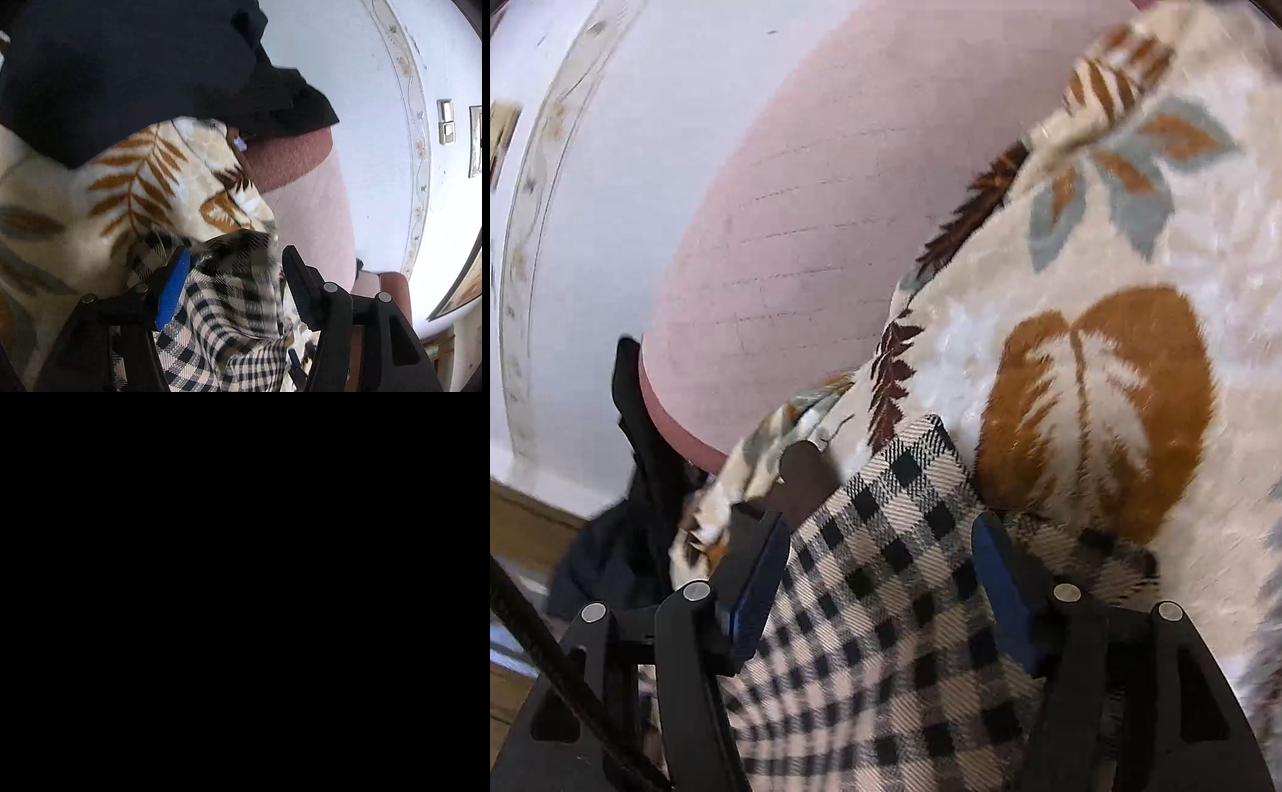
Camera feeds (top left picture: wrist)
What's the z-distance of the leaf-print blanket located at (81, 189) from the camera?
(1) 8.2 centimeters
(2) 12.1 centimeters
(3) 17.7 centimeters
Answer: 2
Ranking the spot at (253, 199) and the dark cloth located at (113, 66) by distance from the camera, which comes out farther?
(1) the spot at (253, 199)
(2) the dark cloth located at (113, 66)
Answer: 1
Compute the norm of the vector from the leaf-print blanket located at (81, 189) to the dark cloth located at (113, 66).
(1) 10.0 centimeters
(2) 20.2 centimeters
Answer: 1
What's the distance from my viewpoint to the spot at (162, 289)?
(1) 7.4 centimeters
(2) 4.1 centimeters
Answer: 1
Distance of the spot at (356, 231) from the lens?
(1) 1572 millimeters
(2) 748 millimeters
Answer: 2
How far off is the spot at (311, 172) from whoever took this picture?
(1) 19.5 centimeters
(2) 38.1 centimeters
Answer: 2
